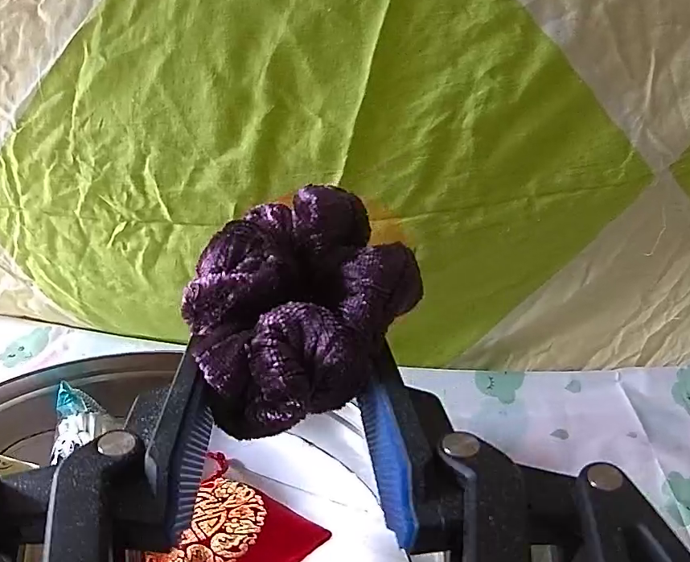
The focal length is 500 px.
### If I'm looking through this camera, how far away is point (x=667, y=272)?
34.9 centimetres

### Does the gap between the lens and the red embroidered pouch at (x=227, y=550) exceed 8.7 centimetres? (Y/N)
Y

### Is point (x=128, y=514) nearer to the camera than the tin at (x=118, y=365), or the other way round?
point (x=128, y=514)

